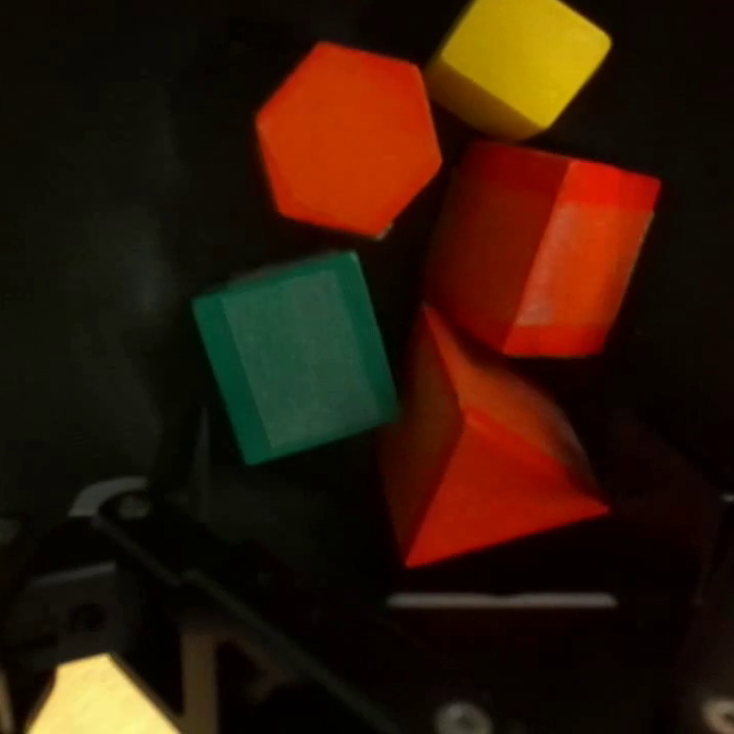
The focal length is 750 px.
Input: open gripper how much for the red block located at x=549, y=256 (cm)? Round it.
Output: The real width of the red block located at x=549, y=256 is roughly 4 cm.
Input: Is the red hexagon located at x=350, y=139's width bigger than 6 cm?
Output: no
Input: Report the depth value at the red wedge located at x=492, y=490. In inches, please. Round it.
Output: The red wedge located at x=492, y=490 is at a depth of 6 in.
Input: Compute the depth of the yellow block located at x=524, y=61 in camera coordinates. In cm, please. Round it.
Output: The camera is separated from the yellow block located at x=524, y=61 by 15 cm.
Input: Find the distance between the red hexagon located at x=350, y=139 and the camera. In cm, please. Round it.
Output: The distance from the camera to the red hexagon located at x=350, y=139 is 15 cm.
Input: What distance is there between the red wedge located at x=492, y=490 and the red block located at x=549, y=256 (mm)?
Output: The red wedge located at x=492, y=490 and the red block located at x=549, y=256 are 47 mm apart.
